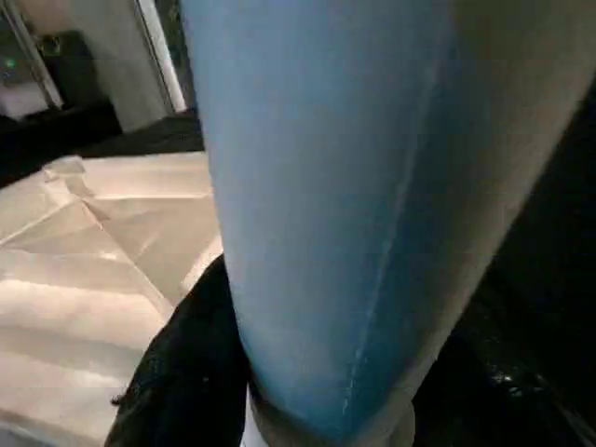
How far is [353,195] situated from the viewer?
4.4cm

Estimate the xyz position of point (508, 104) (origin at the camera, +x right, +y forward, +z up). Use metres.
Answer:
(0.022, 0.038, 0.013)

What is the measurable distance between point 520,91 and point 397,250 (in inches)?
0.88

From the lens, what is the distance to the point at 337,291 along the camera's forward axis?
5.4 cm

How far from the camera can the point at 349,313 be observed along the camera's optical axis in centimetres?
5.6

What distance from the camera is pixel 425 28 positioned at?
0.111 feet

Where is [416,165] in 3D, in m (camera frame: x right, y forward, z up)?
(0.014, 0.041, 0.007)

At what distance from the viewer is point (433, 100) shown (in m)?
0.04

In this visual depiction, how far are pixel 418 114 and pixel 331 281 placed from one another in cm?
2.6

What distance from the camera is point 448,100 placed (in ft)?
0.12

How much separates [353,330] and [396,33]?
1.64 inches

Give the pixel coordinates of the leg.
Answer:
[345,206]

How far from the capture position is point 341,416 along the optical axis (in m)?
0.07

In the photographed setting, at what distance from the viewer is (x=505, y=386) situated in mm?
65
